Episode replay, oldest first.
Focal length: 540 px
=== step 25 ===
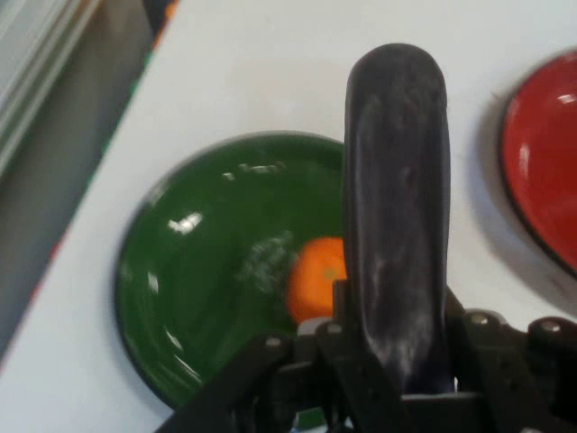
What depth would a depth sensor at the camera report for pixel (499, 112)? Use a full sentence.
The photo places pixel (499, 112) at a depth of 18.5 inches.

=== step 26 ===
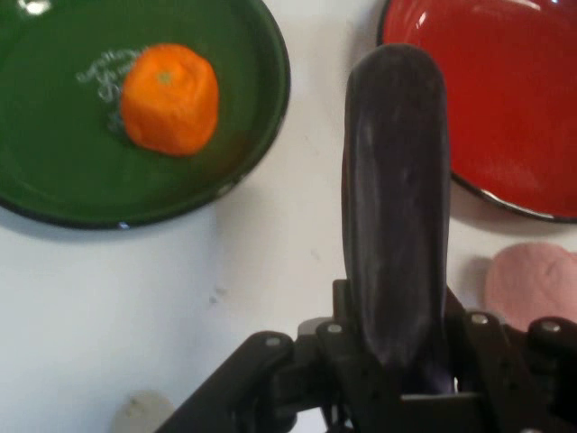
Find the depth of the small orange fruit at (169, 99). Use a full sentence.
The camera is separated from the small orange fruit at (169, 99) by 12.8 inches.

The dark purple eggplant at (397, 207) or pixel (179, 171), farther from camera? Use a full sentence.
Between the dark purple eggplant at (397, 207) and pixel (179, 171), the greater distance from the camera belongs to pixel (179, 171).

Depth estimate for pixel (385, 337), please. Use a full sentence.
Pixel (385, 337) appears at a camera distance of 5.7 inches.

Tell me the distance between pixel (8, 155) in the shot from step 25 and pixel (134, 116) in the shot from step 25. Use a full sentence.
Pixel (134, 116) in the shot from step 25 lies at a distance from pixel (8, 155) in the shot from step 25 of about 6.9 inches.

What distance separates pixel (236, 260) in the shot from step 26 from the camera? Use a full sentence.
The photo places pixel (236, 260) in the shot from step 26 at a depth of 13.4 inches.

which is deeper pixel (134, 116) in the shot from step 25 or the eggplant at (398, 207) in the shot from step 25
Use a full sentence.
Measured from the camera, the farther of pixel (134, 116) in the shot from step 25 and the eggplant at (398, 207) in the shot from step 25 is pixel (134, 116) in the shot from step 25.

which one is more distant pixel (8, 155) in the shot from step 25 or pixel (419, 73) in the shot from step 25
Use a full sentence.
Measured from the camera, the farther of pixel (8, 155) in the shot from step 25 and pixel (419, 73) in the shot from step 25 is pixel (8, 155) in the shot from step 25.

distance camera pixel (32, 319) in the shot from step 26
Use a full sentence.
Relative to the camera, pixel (32, 319) in the shot from step 26 sits at a depth of 12.3 inches.

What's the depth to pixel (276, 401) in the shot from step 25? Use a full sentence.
Judging by eye, pixel (276, 401) in the shot from step 25 is 5.1 inches from the camera.

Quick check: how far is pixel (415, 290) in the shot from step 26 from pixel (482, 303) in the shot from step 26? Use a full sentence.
Between pixel (415, 290) in the shot from step 26 and pixel (482, 303) in the shot from step 26, the distance is 8.9 inches.

